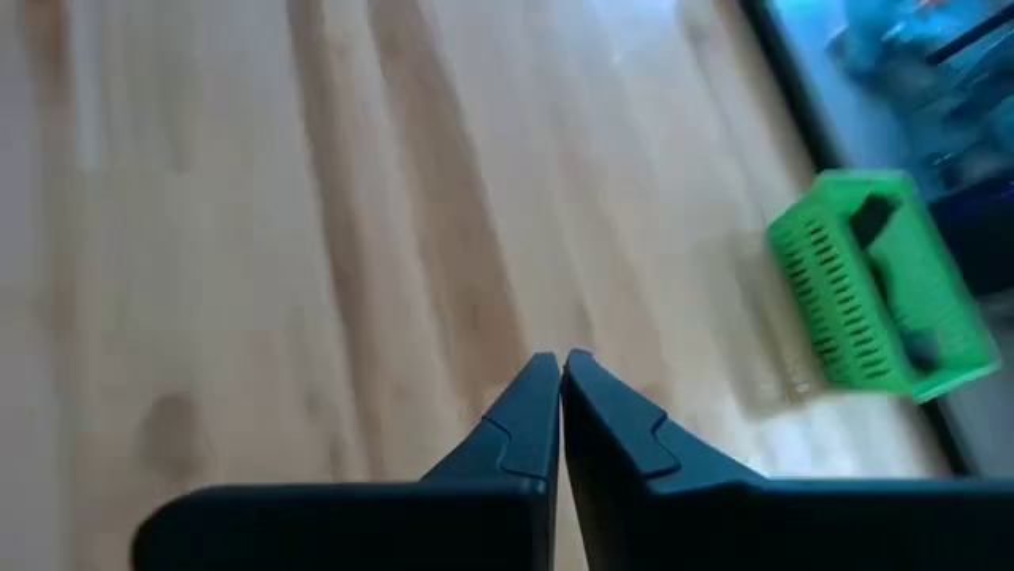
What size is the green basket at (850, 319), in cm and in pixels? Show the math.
Real size ≈ 14.9 cm
Edge pixels: (819, 177), (930, 398)
Size in pixels = √((930 − 819)² + (398 − 177)²) = 247 px
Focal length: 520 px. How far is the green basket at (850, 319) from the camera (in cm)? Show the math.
Depth = focal length × real size ÷ size in pixels = 520 × 14.9 ÷ 247 = 31.4 cm
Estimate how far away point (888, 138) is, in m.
2.510
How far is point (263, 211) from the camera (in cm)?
22.5
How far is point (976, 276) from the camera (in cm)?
224.7
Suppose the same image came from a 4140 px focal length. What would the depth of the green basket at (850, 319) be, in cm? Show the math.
Depth = focal length × real size ÷ size in pixels = 4140 × 14.9 ÷ 247 = 249.7 cm
